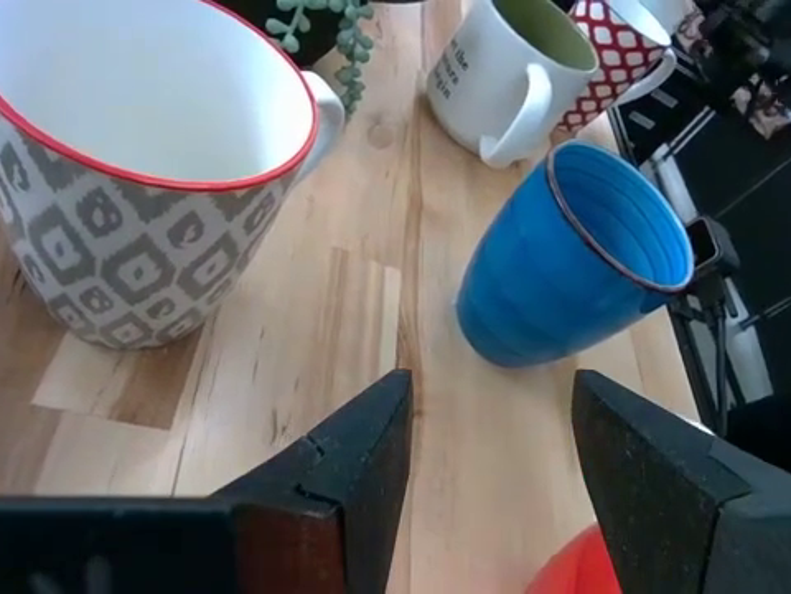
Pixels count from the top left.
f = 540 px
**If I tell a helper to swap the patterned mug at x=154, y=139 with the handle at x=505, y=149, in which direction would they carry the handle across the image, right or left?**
left

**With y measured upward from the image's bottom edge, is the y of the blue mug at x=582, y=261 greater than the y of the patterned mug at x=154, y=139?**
no

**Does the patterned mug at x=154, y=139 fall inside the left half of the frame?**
yes

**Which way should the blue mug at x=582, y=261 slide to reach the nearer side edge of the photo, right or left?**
right

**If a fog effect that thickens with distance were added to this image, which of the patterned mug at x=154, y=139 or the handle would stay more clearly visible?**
the patterned mug

